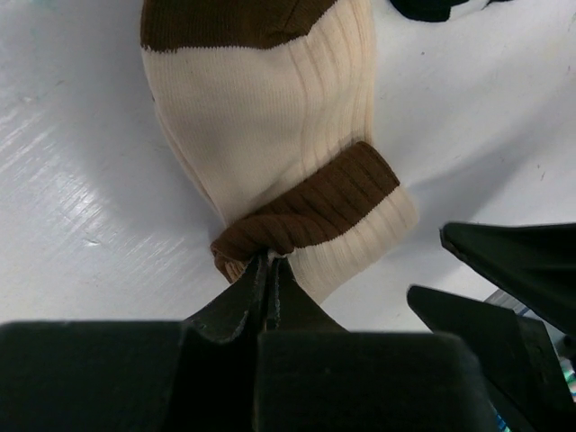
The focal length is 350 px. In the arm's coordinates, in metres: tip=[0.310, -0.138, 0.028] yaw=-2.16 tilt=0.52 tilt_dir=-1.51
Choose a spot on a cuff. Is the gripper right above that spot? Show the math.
Cuff: pixel (337, 220)
Going straight down, the gripper lands at: (255, 233)
Error right in the picture ~ 0.026 m
Error up in the picture ~ 0.016 m
Picture right, in the arm's axes = (cos(yaw), sin(yaw)) = (cos(-2.16), sin(-2.16)) = (-0.556, -0.831)
Picture up, in the arm's axes = (-sin(yaw), cos(yaw)) = (0.831, -0.556)
Move = error right * picture right + error up * picture up = 0.026 * (-0.556, -0.831) + 0.016 * (0.831, -0.556) = (-0.001, -0.031) m
Goal = tip + move = (0.310, -0.138) + (-0.001, -0.031) = (0.309, -0.169) m
Length of the move = sqrt((-0.001)**2 + (-0.031)**2) = 0.031 m
Lined up (within 0.02 m)? 0.031 >= 0.02, so no
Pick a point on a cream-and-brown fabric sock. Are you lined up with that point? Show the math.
Cream-and-brown fabric sock: pixel (263, 83)
Going straight down, the gripper lands at: (255, 233)
Error right in the picture ~ 0.001 m
Error up in the picture ~ 0.070 m
Picture right, in the arm's axes = (cos(yaw), sin(yaw)) = (cos(-2.16), sin(-2.16)) = (-0.556, -0.831)
Picture up, in the arm's axes = (-sin(yaw), cos(yaw)) = (0.831, -0.556)
Move = error right * picture right + error up * picture up = 0.001 * (-0.556, -0.831) + 0.070 * (0.831, -0.556) = (0.058, -0.040) m
Goal = tip + move = (0.310, -0.138) + (0.058, -0.040) = (0.368, -0.178) m
Length of the move = sqrt(0.058**2 + (-0.040)**2) = 0.070 m
Lined up (within 0.02 m)? 0.070 >= 0.02, so no
